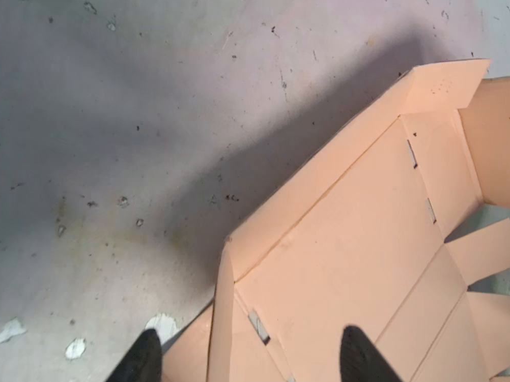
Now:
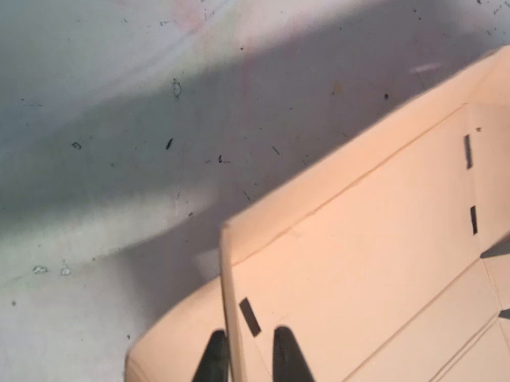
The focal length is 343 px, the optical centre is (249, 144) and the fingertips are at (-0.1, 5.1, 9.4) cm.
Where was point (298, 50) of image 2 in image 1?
out of view
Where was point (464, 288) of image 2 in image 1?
[435, 273]
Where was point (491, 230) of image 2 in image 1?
[447, 217]
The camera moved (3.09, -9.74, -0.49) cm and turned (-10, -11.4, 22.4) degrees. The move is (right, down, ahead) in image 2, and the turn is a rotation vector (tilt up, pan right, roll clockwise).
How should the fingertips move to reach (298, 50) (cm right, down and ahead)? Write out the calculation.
Same point in image 1: out of view, so can't triangulate
Depth by eye: about 17.9 cm
Right of the camera: about 2.5 cm
Down from the camera: about -4.6 cm
Offset = (right, down, depth) - fingertips = (2.5, -4.6, 17.9) - (-0.1, 5.1, 9.4) = (2.6, -9.7, 8.5) cm
Between the fingers? no
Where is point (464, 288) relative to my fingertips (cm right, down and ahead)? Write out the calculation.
Same point in image 1: (435, 273)
Lens distortion: small
Without the rotation = (435, 273) rotated by (10, 11.4, -22.4) degrees = (555, 121)
Disparity in y = 121 - 288 = -167 px
Pixels from centre = 121 - 144 = -23 px
Depth = (focal length * move down - pixels from centre * move ahead) / disparity = (343 * (-9.74) - (-23) * (-0.49)) / (-167) = (-3340.82 - 11.27) / (-167) = -3352.09 / (-167) = 20.1 cm
Right of the camera: about 12.7 cm
Down from the camera: about 7.8 cm
Offset = (right, down, depth) - fingertips = (12.7, 7.8, 20.1) - (-0.1, 5.1, 9.4) = (12.8, 2.7, 10.7) cm
Between the fingers? no
